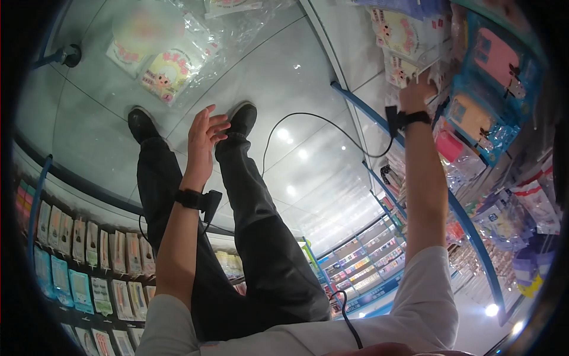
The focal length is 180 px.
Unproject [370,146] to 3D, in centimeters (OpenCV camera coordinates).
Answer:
(57.5, -14.5, 121.4)

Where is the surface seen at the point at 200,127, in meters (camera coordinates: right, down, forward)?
(-0.176, -0.077, 0.319)

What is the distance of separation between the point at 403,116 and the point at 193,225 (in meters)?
0.497

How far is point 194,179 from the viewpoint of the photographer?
12.92 inches

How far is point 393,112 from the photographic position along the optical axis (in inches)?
13.11

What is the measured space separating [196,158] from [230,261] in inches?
49.24

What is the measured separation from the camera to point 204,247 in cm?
43.1

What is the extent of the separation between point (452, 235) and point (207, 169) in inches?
52.00

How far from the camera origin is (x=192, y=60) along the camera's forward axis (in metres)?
0.439

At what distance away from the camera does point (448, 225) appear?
31.57 inches

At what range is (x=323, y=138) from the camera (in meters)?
1.168

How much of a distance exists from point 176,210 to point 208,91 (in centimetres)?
48.2

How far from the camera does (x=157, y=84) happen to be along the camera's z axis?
424 mm

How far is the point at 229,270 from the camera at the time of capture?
1.188m

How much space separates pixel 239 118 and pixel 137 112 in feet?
1.410

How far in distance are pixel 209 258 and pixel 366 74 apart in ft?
3.019

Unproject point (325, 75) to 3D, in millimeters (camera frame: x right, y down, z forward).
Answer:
(166, -437, 785)

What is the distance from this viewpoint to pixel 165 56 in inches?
14.67
